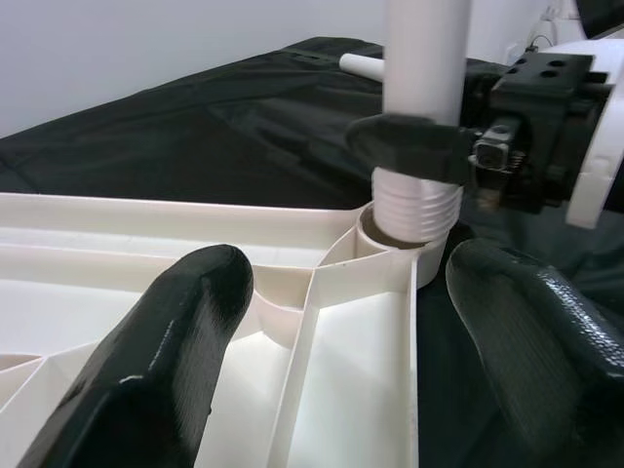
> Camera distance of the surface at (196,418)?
About 6.7cm
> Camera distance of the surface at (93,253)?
About 20.9cm
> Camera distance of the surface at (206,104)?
About 43.2cm
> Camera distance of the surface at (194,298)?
About 6.8cm
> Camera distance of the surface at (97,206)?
About 26.0cm
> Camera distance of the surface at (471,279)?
About 8.0cm
